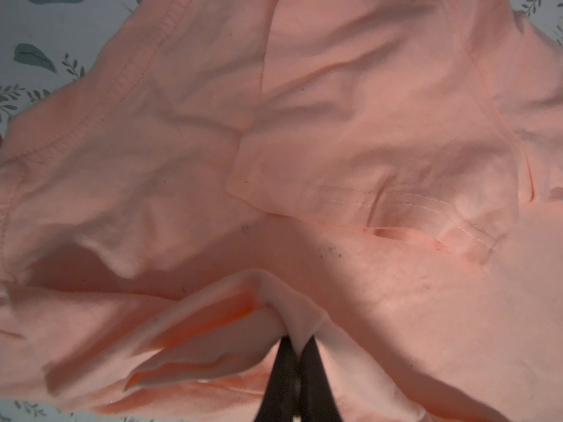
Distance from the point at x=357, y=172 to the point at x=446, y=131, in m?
0.063 m

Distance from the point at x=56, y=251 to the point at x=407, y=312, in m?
0.218 m

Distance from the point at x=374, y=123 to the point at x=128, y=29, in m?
0.157 m

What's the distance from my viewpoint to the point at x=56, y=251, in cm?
14.4 cm

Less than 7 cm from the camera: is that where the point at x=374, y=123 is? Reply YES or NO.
NO

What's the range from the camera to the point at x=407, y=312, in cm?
15.4 cm

